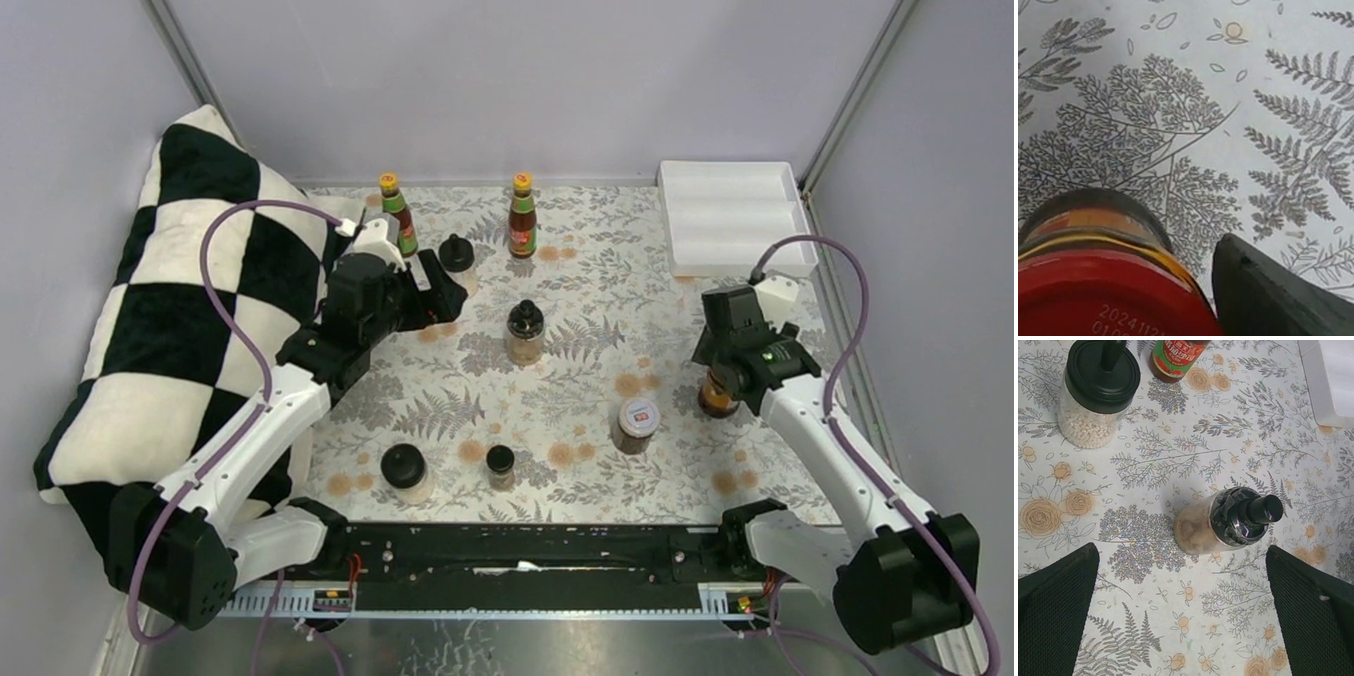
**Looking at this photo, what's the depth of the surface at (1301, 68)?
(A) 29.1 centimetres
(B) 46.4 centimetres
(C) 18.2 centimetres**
(A)

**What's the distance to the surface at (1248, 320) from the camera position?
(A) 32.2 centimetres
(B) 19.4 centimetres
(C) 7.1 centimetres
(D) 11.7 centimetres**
(D)

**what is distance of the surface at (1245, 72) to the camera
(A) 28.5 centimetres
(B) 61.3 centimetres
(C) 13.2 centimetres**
(A)

